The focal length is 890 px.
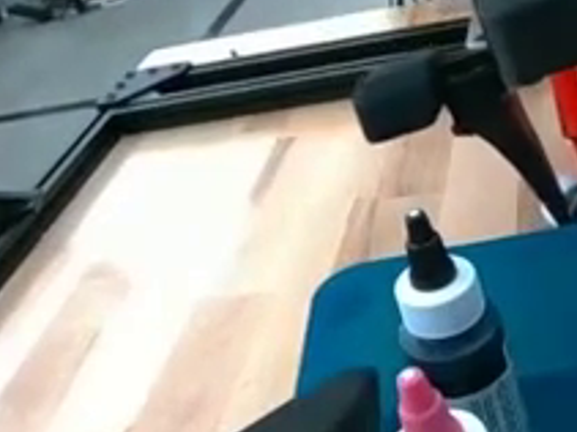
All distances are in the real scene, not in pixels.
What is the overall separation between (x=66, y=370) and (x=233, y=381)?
9.9cm

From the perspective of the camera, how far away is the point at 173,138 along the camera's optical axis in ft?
2.294

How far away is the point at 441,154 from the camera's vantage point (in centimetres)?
55.2

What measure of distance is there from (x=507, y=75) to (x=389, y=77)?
0.230ft

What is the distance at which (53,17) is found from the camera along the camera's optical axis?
430.5cm

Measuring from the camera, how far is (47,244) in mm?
612

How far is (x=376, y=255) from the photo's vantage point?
1.586ft

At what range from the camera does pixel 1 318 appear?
553 millimetres

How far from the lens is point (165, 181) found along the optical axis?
2.098 ft

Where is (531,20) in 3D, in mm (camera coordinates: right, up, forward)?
(86, 69, 305)

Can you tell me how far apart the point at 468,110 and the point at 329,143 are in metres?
0.239

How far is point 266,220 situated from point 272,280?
0.217 feet

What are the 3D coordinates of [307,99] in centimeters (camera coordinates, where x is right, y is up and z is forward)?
(1.8, 8.6, 68.0)

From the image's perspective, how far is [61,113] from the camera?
3.300 metres

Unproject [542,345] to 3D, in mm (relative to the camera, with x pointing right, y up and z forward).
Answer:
(106, -54, 357)

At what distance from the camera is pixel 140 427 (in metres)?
0.428

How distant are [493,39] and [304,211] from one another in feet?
0.814
